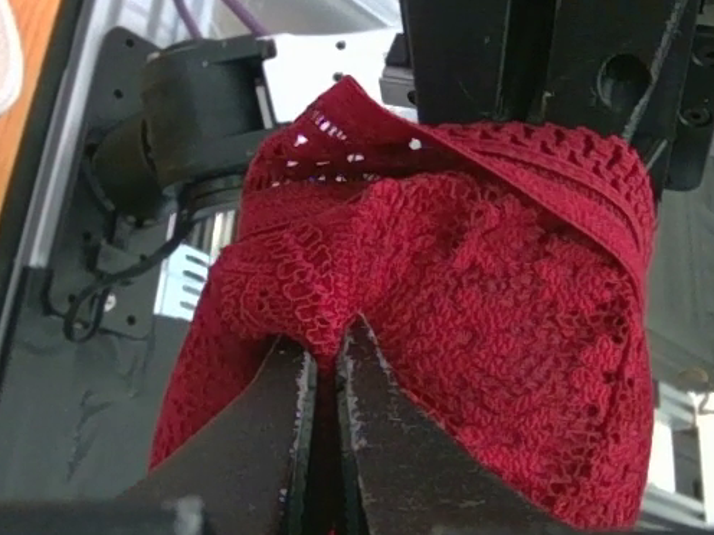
### Which sits further from the lens, pixel column 150, row 371 or pixel column 510, row 292?
pixel column 150, row 371

### distance pixel column 42, row 125 and pixel column 563, row 325
Measure in centimeters.
around 48.0 cm

### Distance, pixel column 150, row 371 to pixel column 539, row 76, in centimeters?
around 44.8 cm

### Pixel column 42, row 125 or pixel column 422, row 147: which one is nearer the camera?
pixel column 422, row 147

### If I'm looking through this camera, how far away is pixel column 563, row 325, in centimeters?
around 14.5 cm

### Range to pixel column 104, row 91, in centimeters?
around 58.3 cm

### What is the distance between pixel column 422, row 147 and pixel column 104, row 91, measured point to point, in centimeters?
around 47.7 cm

